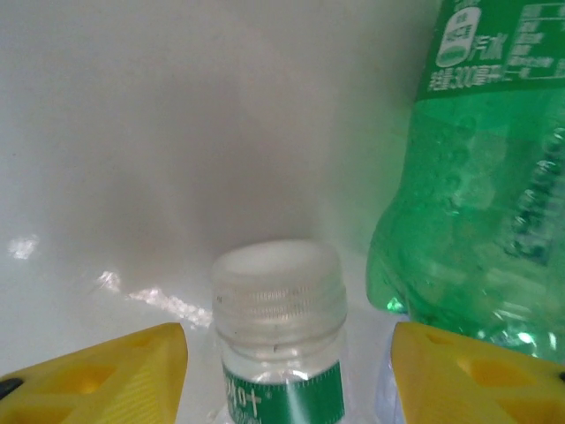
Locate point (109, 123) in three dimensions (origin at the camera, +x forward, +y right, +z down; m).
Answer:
(0.101, -0.051, -0.026)

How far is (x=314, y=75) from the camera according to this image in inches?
4.41

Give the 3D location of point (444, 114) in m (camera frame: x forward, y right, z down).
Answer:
(0.089, 0.042, -0.025)

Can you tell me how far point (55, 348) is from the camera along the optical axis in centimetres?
11.5

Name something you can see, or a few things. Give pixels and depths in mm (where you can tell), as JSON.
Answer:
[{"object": "clear white-capped plastic bottle", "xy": [278, 305]}, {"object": "glossy white marbled tabletop", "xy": [131, 132], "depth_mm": 104}, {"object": "green labelled plastic bottle", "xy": [481, 230], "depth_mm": 84}]

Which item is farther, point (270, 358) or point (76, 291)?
point (76, 291)

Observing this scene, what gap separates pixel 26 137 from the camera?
0.097 meters

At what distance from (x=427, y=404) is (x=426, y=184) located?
53mm

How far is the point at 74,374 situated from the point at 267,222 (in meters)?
0.070

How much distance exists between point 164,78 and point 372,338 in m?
0.126

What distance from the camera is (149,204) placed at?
11.0 cm

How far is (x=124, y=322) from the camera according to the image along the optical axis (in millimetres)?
119

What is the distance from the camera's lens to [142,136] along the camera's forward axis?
0.343 feet

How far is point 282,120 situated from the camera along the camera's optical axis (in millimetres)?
113

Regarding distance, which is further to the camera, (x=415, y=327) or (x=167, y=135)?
(x=167, y=135)

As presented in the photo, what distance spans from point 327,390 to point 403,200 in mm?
58

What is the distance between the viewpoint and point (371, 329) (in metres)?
0.145

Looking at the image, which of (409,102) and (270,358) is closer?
(270,358)
